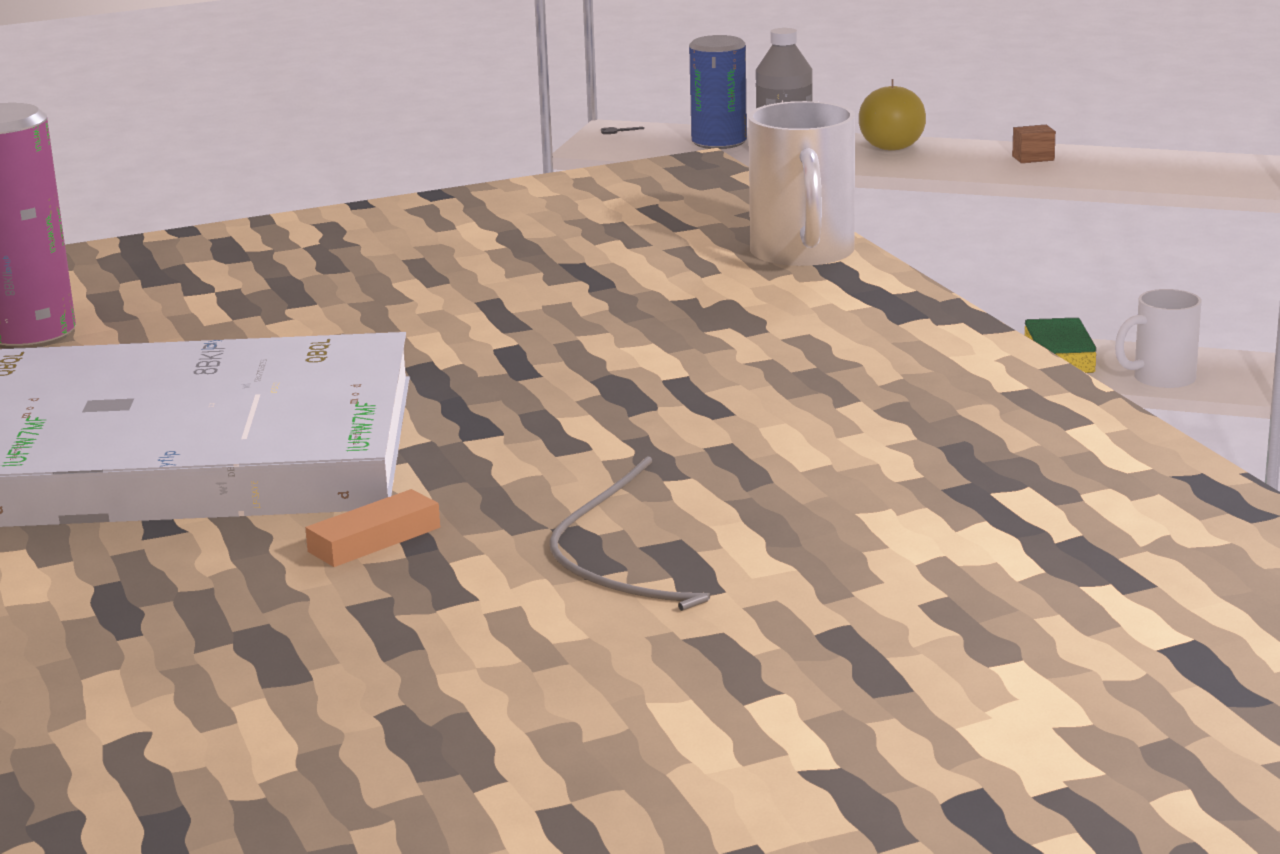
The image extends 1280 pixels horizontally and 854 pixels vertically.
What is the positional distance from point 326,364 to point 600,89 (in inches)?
146.05

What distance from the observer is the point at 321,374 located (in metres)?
1.188

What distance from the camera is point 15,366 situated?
3.979ft

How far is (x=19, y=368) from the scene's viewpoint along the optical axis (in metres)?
1.210

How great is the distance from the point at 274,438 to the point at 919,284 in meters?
0.438

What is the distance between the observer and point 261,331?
1.327m

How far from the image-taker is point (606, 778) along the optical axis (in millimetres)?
868

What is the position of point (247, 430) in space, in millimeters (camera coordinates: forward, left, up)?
(1122, 194, -2)

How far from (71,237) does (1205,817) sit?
11.329ft

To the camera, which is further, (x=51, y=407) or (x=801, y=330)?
(x=801, y=330)

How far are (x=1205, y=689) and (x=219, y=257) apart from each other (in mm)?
763

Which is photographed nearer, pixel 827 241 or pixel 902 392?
pixel 902 392

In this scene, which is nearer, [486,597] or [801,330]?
[486,597]

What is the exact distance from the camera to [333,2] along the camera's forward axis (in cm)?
571.0

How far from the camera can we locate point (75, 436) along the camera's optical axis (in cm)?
112.2

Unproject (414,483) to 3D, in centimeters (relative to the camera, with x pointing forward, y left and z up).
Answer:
(112.3, 11.1, -2.8)

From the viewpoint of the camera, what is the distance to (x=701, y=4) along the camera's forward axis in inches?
218.73

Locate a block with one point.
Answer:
[372, 527]
